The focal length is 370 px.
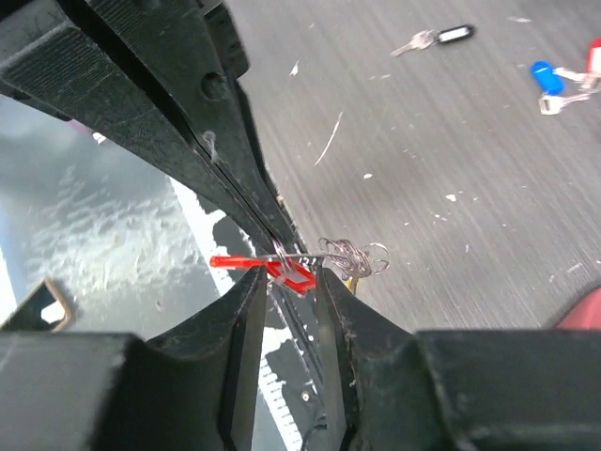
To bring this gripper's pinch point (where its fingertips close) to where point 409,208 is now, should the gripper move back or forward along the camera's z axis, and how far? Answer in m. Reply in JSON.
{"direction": "forward", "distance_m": 0.315}

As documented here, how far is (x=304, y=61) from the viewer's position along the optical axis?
52.5cm

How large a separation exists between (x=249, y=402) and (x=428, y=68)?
498 mm

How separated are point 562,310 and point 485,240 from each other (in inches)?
4.36

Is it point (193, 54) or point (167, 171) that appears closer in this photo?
point (193, 54)

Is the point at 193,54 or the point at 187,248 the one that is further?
the point at 187,248

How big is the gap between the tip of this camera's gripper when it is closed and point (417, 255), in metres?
0.34

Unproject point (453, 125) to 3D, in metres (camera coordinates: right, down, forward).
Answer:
(0.199, -0.132, 0.463)

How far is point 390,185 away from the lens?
1.555 ft

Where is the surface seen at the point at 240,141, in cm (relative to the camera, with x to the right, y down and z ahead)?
(-2.0, -3.3, 13.6)

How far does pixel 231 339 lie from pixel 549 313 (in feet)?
1.50

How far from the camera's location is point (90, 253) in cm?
57.2

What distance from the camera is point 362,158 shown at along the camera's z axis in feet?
1.60

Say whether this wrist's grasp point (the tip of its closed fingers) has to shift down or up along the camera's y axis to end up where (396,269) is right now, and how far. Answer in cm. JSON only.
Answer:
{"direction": "down", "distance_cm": 3.1}

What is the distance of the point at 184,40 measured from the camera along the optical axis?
10.4cm

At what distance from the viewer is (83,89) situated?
0.10 metres

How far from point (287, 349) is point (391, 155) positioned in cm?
28.6

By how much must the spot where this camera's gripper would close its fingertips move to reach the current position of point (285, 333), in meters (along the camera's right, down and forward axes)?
(-0.012, 0.117, 0.333)

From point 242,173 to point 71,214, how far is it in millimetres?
563

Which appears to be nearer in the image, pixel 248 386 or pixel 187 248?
pixel 248 386

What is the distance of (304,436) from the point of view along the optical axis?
460 mm

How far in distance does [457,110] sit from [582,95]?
0.14 meters

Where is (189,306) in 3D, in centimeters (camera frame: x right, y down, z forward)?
(-15.0, 10.9, 52.0)

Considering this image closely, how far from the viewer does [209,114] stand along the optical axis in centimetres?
12.5

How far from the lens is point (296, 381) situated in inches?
18.52

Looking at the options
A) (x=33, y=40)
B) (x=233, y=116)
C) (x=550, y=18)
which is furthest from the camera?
(x=550, y=18)

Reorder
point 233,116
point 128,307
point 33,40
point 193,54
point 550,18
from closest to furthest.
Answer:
1. point 33,40
2. point 193,54
3. point 233,116
4. point 550,18
5. point 128,307
